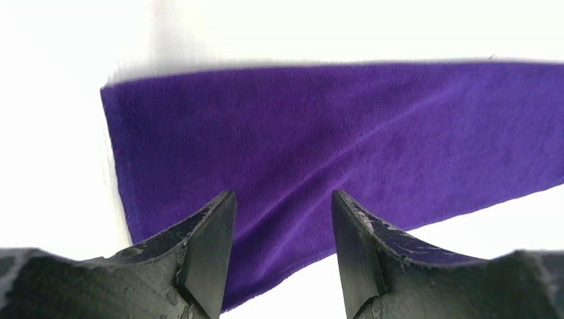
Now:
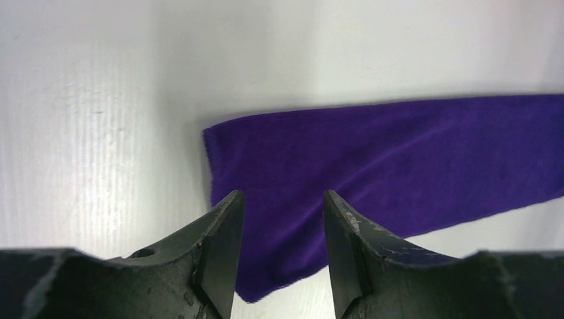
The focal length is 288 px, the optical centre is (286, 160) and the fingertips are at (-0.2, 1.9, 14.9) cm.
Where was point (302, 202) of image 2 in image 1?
[261, 196]
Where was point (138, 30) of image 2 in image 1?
out of view
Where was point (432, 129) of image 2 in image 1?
[430, 98]
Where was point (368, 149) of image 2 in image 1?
[351, 125]
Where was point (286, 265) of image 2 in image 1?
[238, 278]
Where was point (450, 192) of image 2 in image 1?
[446, 179]
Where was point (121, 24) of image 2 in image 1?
out of view
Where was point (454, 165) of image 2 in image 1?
[454, 148]
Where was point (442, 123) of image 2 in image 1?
[443, 91]
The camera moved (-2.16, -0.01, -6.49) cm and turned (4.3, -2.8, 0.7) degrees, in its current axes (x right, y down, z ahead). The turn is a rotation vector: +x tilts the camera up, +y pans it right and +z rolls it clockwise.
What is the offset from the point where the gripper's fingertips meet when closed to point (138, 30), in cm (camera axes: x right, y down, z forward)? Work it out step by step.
Same point in image 1: out of view, so can't triangulate
Depth ~ 17.1 cm
Right of the camera = (x - centre x) * depth / focal length = (138 - 286) * 17.1 / 288 = -8.8 cm
Down from the camera = (y - centre y) * depth / focal length = (30 - 160) * 17.1 / 288 = -7.7 cm
From the fingertips = (right, down, depth) - fingertips = (-8.8, -7.7, 17.1) - (-0.2, 1.9, 14.9) = (-8.6, -9.6, 2.2) cm
Between the fingers? no
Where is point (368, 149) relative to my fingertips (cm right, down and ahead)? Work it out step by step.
Same point in image 1: (351, 125)
Lens distortion: small
Corrected for the turn = (351, 125) rotated by (-4.3, 2.8, -0.7) degrees = (365, 146)
Disparity in x = 365 - 368 = -3 px, too small to triangulate
Depth ~ 25.6 cm
Right of the camera = (x - centre x) * depth / focal length = (368 - 286) * 25.6 / 288 = 7.3 cm
Down from the camera = (y - centre y) * depth / focal length = (149 - 160) * 25.6 / 288 = -1.0 cm
From the fingertips = (right, down, depth) - fingertips = (7.3, -1.0, 25.6) - (-0.2, 1.9, 14.9) = (7.5, -2.9, 10.7) cm
Between the fingers? no
